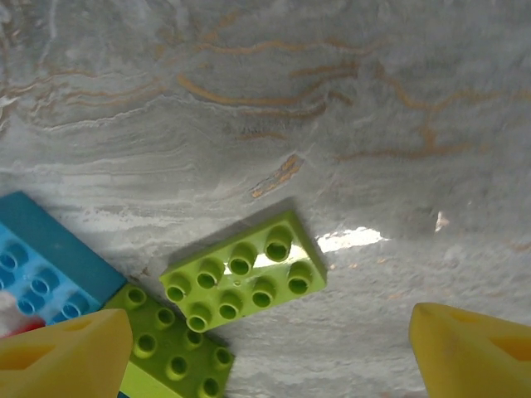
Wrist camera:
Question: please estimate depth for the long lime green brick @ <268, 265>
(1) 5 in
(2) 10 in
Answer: (1)

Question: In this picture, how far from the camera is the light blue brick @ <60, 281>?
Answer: 5 in.

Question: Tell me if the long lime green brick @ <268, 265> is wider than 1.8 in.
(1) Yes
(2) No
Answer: (2)

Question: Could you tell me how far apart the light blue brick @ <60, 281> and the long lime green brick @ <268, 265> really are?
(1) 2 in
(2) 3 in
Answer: (2)

